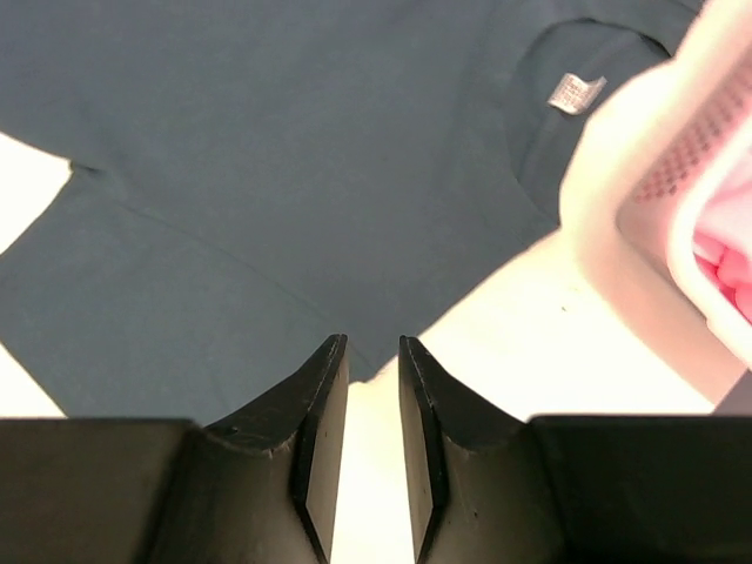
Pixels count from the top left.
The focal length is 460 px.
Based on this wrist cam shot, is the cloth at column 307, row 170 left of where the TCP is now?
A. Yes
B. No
A. Yes
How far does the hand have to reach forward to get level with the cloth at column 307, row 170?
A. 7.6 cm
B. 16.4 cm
B. 16.4 cm
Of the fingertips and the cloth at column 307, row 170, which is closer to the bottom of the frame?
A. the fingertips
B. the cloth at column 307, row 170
A. the fingertips
